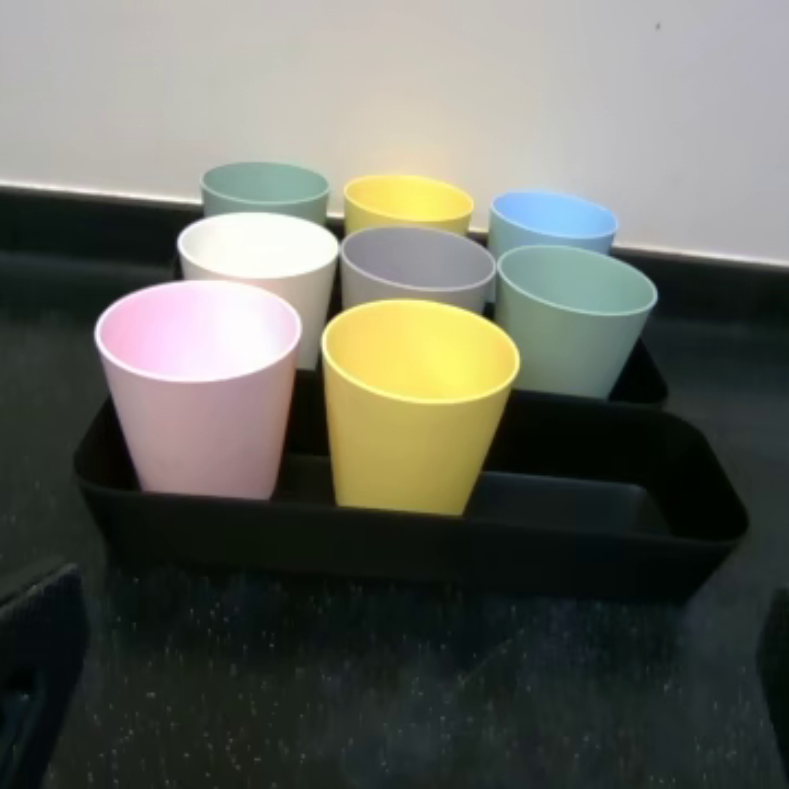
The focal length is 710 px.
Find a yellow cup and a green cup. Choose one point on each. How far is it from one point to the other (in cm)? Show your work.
Yellow cup: at (417, 358), depth: about 30.3 cm
Green cup: at (559, 314), depth: about 31.0 cm
Gap in the image plane: about 6.6 cm
Depth gap = 31.0 - 30.3 = 0.7 cm
Distance = sqrt(gap in the image plane^2 + depth gap^2) = sqrt(6.6^2 + 0.7^2) = 6.6 cm
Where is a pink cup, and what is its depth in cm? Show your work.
Location: (193, 338)
Edge pixels: (187, 491), (201, 281)
Size in pixels = sqrt((201 - 187)^2 + (491 - 281)^2) = 210 px
Physical size: about 8.7 cm
Distance from the camera = focal length * physical size / size in pixels = 710 * 8.7 / 210 = 29.4 cm
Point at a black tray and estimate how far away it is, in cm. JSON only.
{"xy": [603, 478], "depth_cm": 34.3}
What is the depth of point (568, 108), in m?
0.439
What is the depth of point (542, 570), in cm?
27.1
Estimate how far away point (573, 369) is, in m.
0.325
